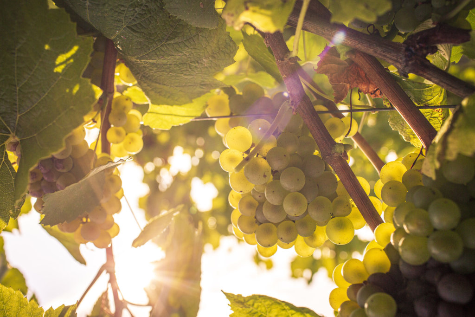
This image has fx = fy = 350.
* **object width the green grape at (445, 245):** 1.6 cm
* **object width the ripe grape bunch at (283, 178):** 10.8 cm
* **object width the grape stem at (318, 127):** 1.0 cm
* **dist the grape stem at (318, 127) to the green leaf at (76, 197):** 18.8 cm
* **lens-to-ripe grape bunch at (283, 178) distance:** 24.3 cm
* **closest to lens, the green grape at (445, 245) or the grape stem at (318, 127):** the green grape
